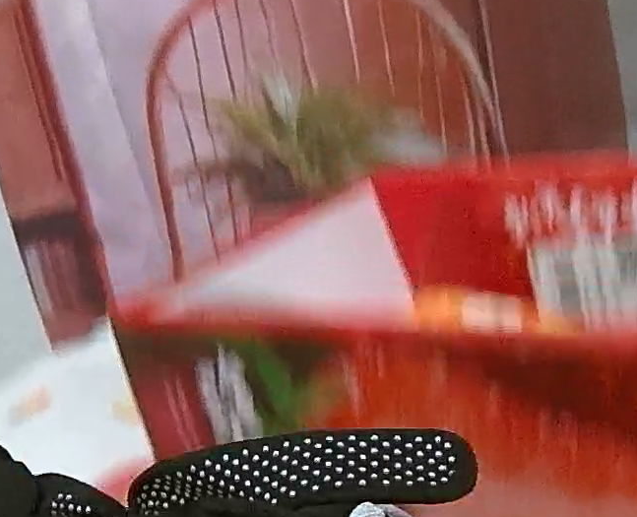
which one closer to camera, the spot at column 238, row 133 or the red box seen at column 571, row 357?
=> the red box seen at column 571, row 357
In this picture, how far from the camera is the spot at column 345, row 401?
=> 24.7 centimeters
Check which of the spot at column 482, row 136 and the spot at column 560, row 380 is farther from the camera.
=> the spot at column 482, row 136
What distance separates the spot at column 355, row 451 from the camera?
=> 13.5 centimeters
Find the depth of the spot at column 500, row 101.
=> 63.8 centimeters
Measure how far the red box seen at column 571, row 357 and the spot at column 500, row 101 are from each other.
=> 48.4 centimeters
